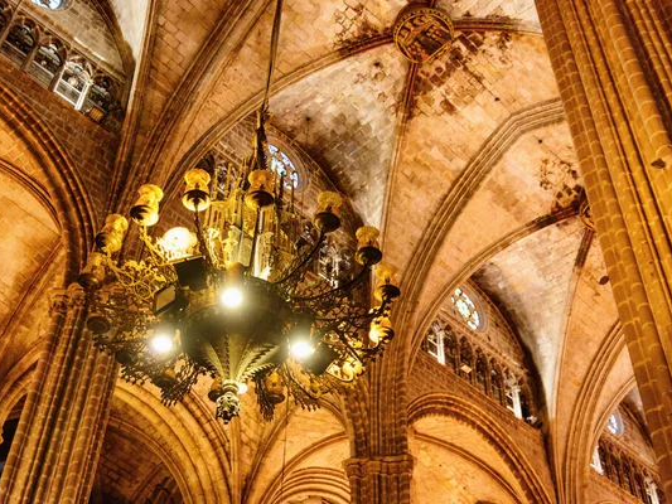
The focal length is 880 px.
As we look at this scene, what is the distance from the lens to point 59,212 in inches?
448

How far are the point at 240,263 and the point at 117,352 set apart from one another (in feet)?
4.76

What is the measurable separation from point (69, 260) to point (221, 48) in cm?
443

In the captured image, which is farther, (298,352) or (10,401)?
(10,401)

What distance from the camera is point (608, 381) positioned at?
1852 centimetres

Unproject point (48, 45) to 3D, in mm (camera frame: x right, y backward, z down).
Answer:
(-4141, -12575, -2969)

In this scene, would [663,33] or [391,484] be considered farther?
[391,484]

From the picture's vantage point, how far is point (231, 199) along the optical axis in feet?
29.4

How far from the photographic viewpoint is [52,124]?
1178cm

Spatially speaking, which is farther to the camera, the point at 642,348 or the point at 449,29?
the point at 449,29

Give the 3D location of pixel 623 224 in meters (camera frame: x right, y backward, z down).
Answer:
(1.89, -5.78, -0.18)

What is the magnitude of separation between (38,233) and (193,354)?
6911 mm

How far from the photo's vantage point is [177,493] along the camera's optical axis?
18.2 m

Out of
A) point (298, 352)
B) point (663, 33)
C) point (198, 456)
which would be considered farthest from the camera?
point (198, 456)

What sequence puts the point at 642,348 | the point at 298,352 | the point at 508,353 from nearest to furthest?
the point at 642,348 → the point at 298,352 → the point at 508,353

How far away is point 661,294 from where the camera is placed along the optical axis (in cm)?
527

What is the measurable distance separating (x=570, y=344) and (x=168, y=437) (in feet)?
28.3

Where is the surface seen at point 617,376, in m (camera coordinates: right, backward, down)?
(6.01, -18.81, 2.65)

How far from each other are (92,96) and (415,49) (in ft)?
17.9

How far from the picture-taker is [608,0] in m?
6.87

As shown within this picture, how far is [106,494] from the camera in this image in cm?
1836

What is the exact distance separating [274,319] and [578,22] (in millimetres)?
3564

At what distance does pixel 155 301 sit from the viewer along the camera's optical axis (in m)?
7.77
